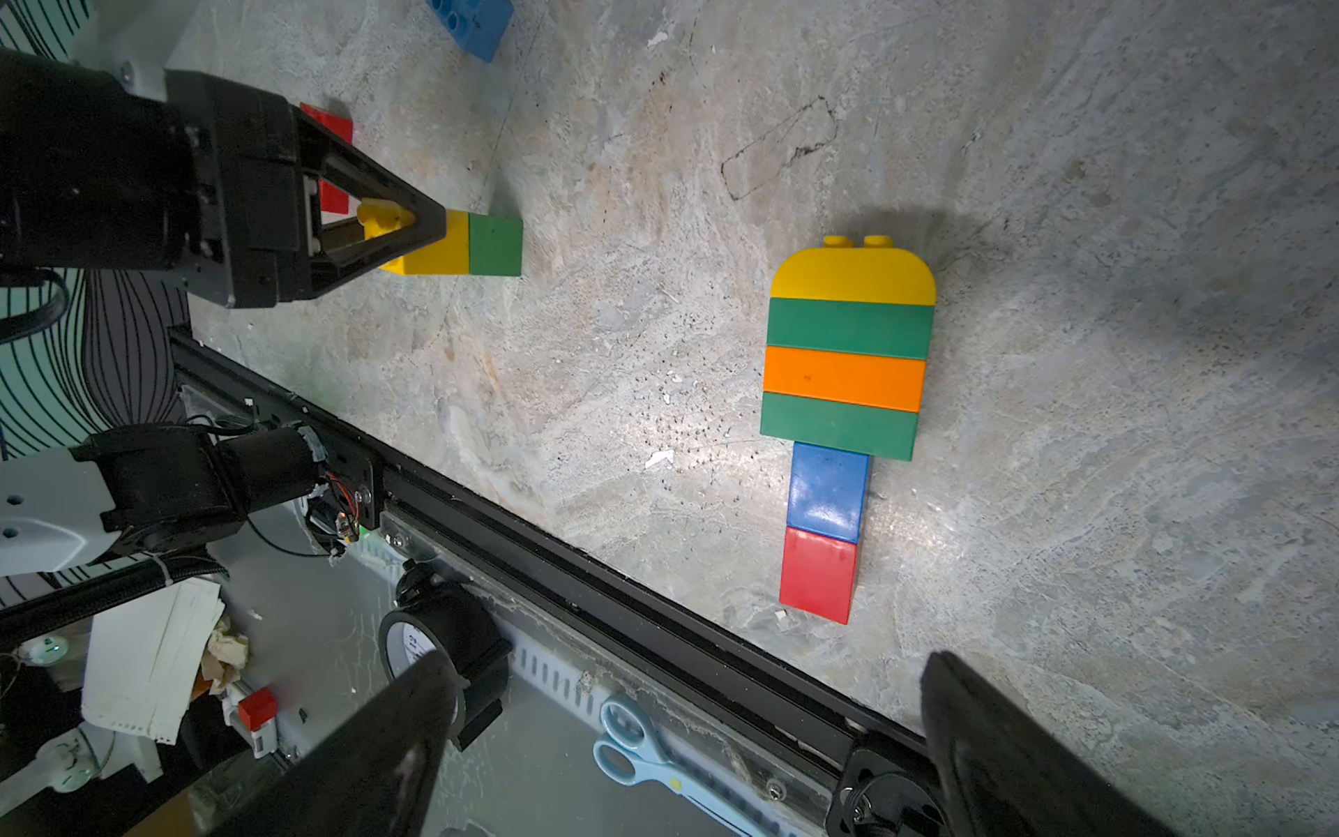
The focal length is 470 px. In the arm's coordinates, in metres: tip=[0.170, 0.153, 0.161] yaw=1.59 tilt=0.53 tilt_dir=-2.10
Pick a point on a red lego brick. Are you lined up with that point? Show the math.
Red lego brick: at (820, 559)
Going straight down, the gripper lands at: (815, 483)
Offset right in the image ≈ 0.003 m
Offset up in the image ≈ -0.033 m
Image right, in the arm's axes = (cos(yaw), sin(yaw)) = (cos(1.59), sin(1.59)) = (-0.019, 1.000)
Image up, in the arm's axes = (-sin(yaw), cos(yaw)) = (-1.000, -0.019)
Move = offset right × image right + offset up × image up = 0.003 × (-0.019, 1.000) + (-0.033) × (-1.000, -0.019) = (0.033, 0.004) m
Goal = tip + move = (0.170, 0.153) + (0.033, 0.004) = (0.203, 0.157) m
Length of the move = √(0.033² + 0.004²) = 0.033 m
Lined up (within 0.02 m)? 0.033 ≥ 0.02, so no
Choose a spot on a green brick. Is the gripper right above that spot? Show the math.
Green brick: at (853, 428)
Going straight down, the gripper lands at: (815, 483)
Offset right in the image ≈ 0.013 m
Offset up in the image ≈ 0.025 m
Image right, in the arm's axes = (cos(yaw), sin(yaw)) = (cos(1.59), sin(1.59)) = (-0.019, 1.000)
Image up, in the arm's axes = (-sin(yaw), cos(yaw)) = (-1.000, -0.019)
Move = offset right × image right + offset up × image up = 0.013 × (-0.019, 1.000) + 0.025 × (-1.000, -0.019) = (-0.025, 0.013) m
Goal = tip + move = (0.170, 0.153) + (-0.025, 0.013) = (0.145, 0.166) m
Length of the move = √((-0.025)² + 0.013²) = 0.028 m
Lined up (within 0.02 m)? 0.028 ≥ 0.02, so no
